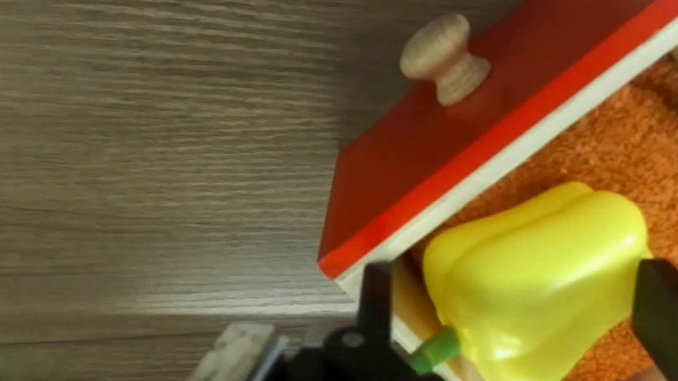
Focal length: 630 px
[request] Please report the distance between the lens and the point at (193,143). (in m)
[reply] Around 0.250 m.
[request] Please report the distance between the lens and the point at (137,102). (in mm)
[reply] Around 244 mm.
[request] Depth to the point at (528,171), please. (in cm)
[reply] Around 18.3 cm.
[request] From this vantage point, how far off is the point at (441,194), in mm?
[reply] Around 154 mm.
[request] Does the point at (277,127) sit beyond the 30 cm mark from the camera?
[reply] No.
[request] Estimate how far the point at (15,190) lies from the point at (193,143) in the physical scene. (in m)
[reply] Around 0.072 m.
